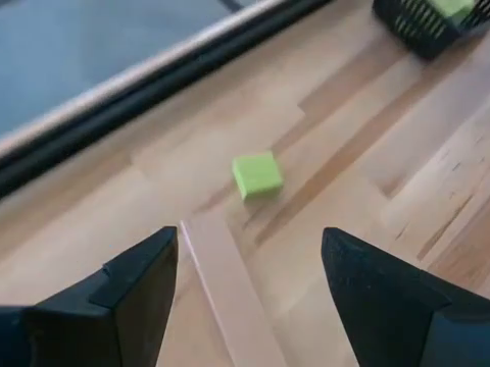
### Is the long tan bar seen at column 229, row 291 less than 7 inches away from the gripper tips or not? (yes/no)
yes

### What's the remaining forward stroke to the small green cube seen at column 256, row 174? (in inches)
6

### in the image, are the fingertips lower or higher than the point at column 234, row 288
higher

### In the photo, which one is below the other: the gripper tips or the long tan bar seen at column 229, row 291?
the long tan bar seen at column 229, row 291

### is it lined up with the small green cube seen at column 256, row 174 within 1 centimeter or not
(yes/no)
no

